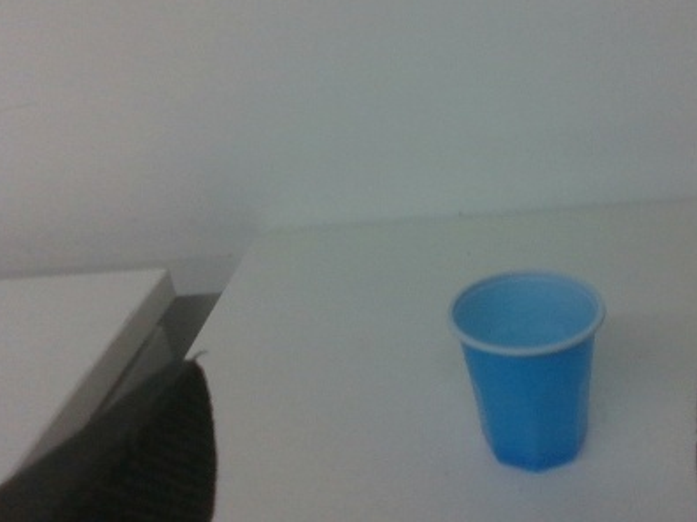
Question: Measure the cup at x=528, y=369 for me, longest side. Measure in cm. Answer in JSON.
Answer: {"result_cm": 9.1}

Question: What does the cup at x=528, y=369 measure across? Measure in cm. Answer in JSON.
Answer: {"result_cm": 5.4}

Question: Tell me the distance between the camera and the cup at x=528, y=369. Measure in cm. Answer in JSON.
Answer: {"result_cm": 33.9}

